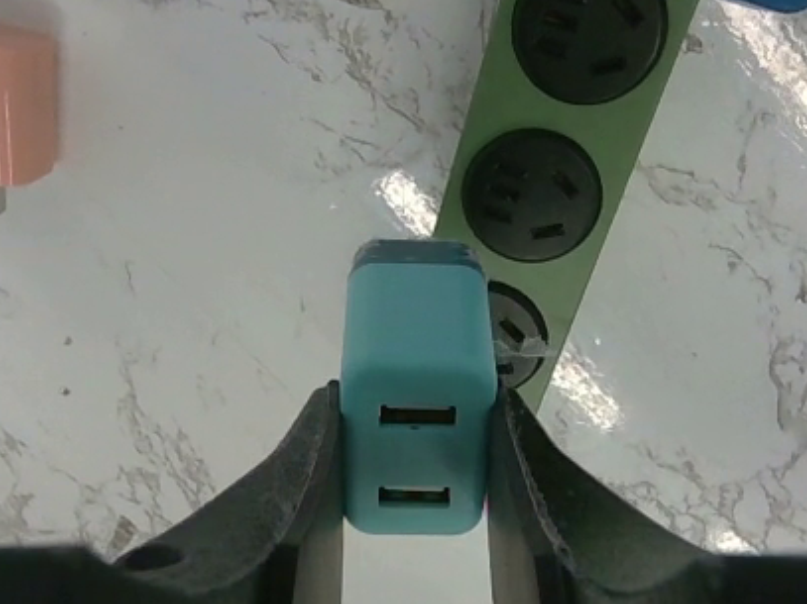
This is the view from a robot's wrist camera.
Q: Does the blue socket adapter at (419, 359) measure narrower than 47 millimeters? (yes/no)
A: Yes.
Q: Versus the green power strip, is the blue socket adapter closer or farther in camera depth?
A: Closer.
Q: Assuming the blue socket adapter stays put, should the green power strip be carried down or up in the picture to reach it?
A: Down.
